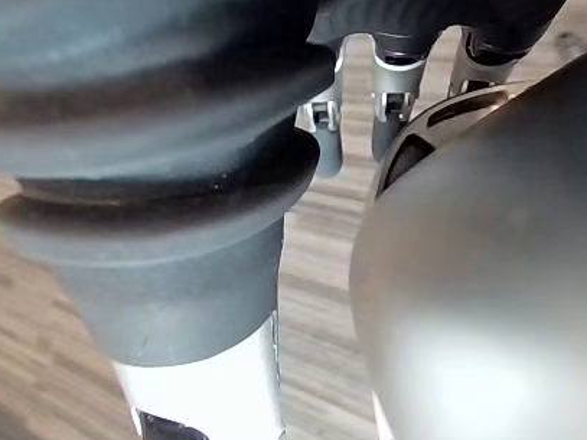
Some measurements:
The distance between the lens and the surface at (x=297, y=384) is 72 cm.
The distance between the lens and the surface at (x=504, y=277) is 6 cm.
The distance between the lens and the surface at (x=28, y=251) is 6 cm.
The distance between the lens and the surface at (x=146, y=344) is 6 cm.
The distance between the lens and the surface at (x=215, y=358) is 6 cm.
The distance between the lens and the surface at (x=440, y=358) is 6 cm.
